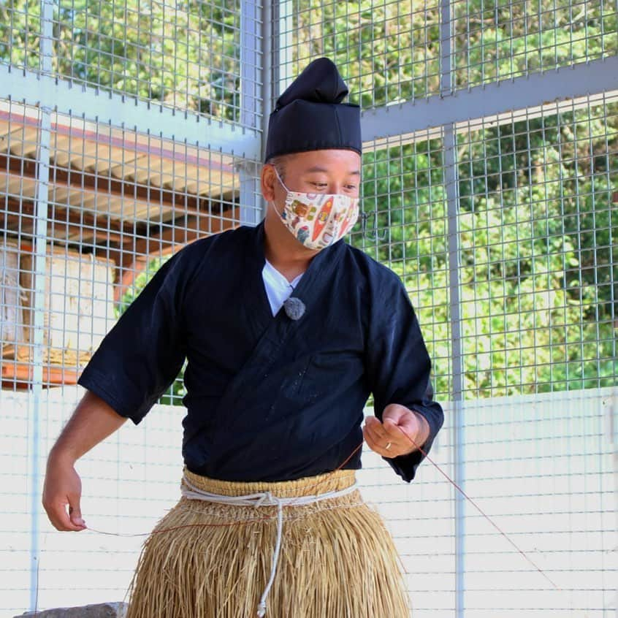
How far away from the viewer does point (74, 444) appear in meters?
3.80

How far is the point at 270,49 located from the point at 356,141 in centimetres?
261

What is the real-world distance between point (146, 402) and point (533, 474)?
5.25 feet

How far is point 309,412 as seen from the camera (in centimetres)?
368

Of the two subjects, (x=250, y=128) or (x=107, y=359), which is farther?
(x=250, y=128)

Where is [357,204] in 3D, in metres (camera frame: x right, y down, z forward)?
(0.09, -0.20, 3.93)

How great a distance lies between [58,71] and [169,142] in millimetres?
497

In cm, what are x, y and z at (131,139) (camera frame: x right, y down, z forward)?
(-51, -49, 592)

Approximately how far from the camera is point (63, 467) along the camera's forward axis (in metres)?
3.72

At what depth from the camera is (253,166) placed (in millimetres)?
6371

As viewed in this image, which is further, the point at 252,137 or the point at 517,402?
the point at 252,137

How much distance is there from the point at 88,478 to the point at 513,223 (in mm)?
1357

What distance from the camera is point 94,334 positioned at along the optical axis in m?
5.59

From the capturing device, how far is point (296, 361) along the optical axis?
3752 mm

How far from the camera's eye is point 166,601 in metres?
3.66

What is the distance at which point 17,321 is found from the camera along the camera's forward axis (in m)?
5.36

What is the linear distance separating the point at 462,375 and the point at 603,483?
2.17 ft

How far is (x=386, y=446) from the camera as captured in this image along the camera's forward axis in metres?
3.39

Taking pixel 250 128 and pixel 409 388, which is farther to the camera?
pixel 250 128

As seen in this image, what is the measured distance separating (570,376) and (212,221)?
32.3 feet

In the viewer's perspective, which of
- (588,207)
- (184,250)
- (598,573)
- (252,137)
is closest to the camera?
(184,250)

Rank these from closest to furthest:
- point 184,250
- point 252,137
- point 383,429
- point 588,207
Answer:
point 383,429
point 184,250
point 252,137
point 588,207

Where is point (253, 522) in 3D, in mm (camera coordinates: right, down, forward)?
(-100, 382, 3660)
